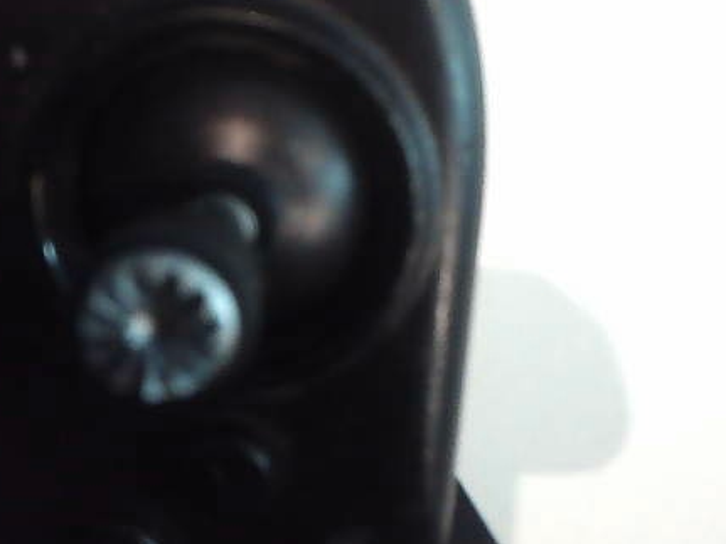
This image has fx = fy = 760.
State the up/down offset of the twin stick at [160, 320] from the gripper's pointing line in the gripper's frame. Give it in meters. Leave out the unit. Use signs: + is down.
-0.043
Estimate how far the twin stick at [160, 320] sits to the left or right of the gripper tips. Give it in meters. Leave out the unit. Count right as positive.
-0.004
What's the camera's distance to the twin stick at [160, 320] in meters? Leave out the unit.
0.058
